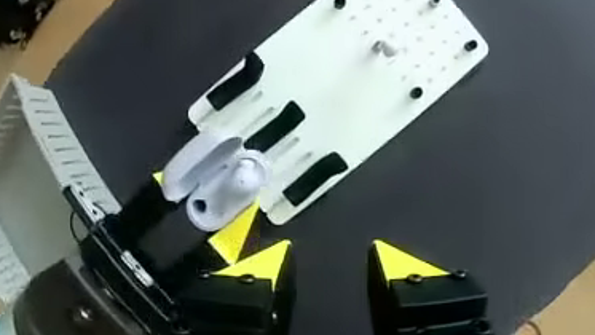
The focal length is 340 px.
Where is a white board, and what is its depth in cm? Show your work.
Location: (353, 88)
Edges: (288, 23), (387, 140)
Apparent span = √((387 - 288)² + (140 - 23)²) = 153 px
True span ≈ 15.7 cm
Depth = focal length × true span / apparent span = 340 × 15.7 / 153 = 34.9 cm
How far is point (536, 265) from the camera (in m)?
0.356
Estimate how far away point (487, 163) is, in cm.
34.9
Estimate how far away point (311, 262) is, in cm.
34.8
